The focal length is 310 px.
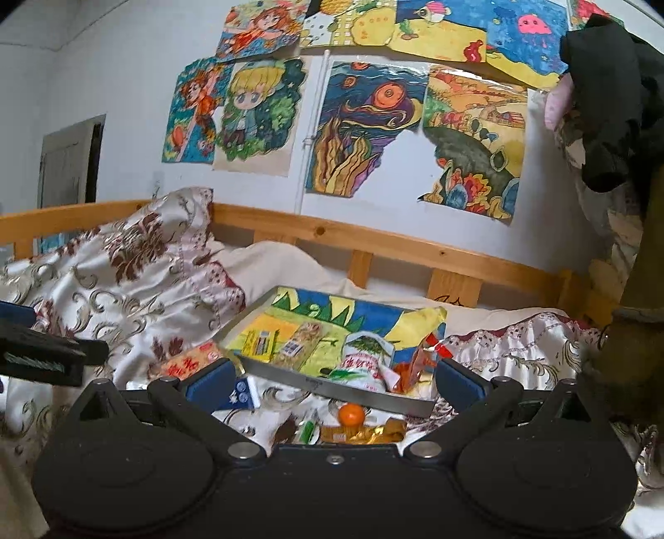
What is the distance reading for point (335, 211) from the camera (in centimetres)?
77.2

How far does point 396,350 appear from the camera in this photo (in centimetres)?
52.7

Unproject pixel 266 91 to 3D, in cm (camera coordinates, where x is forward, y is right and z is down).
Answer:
(74.0, -19.7, -55.3)

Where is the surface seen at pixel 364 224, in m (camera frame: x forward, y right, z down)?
(0.760, 0.070, -0.155)

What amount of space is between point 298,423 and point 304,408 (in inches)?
1.92

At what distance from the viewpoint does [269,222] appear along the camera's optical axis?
757mm

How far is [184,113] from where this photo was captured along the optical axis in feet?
2.71

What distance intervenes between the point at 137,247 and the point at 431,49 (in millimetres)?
821

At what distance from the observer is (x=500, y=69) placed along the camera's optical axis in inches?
21.59

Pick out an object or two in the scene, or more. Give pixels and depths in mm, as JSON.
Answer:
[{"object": "crumpled floral bedspread", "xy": [125, 270], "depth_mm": 498}, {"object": "yellow bag", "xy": [259, 345], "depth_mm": 497}, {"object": "blue box", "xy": [243, 392], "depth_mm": 390}, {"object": "metal tray", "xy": [332, 387], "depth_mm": 407}, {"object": "gold wrapper", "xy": [374, 433], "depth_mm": 325}, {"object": "wooden rail", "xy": [374, 243], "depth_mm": 695}]

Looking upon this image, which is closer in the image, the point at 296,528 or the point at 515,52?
the point at 296,528

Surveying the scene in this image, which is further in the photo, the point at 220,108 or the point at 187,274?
the point at 220,108

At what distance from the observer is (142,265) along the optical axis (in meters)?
0.55

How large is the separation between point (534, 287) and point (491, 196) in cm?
24.0

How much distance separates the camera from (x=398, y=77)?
0.64 metres

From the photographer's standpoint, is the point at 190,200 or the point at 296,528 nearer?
the point at 296,528

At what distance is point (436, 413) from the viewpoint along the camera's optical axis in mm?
393

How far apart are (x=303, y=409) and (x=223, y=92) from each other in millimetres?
902
